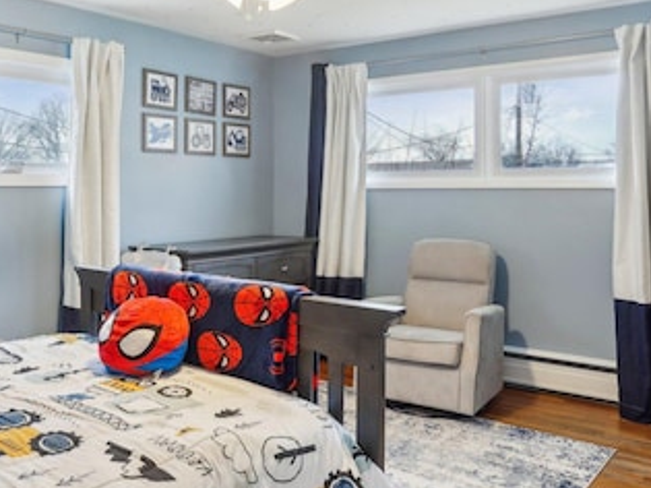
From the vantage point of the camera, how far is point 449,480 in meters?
3.16

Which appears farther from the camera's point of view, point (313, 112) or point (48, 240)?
point (313, 112)

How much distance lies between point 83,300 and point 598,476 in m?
2.44

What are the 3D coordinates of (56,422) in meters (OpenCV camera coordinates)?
(-0.73, 0.48, 1.80)

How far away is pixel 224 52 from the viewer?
4.99 meters

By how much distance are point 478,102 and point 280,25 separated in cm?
144

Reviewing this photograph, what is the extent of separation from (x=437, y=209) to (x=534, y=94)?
98cm

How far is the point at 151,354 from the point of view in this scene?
225 centimetres

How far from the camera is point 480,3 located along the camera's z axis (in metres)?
4.02

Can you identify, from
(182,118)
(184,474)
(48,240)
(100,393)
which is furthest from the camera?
(182,118)

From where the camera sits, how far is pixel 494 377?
423 cm

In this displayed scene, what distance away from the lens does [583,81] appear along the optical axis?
4.39 m

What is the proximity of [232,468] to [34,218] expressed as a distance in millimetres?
2590

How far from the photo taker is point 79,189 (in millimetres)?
3782

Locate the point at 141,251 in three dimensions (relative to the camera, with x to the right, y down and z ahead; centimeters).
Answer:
(-113, 4, 405)

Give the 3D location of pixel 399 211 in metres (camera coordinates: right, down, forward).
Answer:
(0.52, -0.24, 5.02)

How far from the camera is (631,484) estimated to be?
3237mm

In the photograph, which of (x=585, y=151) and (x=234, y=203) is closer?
(x=585, y=151)

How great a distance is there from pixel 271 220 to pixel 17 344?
3.20 m

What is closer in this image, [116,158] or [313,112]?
[116,158]

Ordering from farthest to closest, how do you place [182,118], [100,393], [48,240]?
1. [182,118]
2. [48,240]
3. [100,393]

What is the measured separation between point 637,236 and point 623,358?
0.70 meters

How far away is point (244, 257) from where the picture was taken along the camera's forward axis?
14.7ft
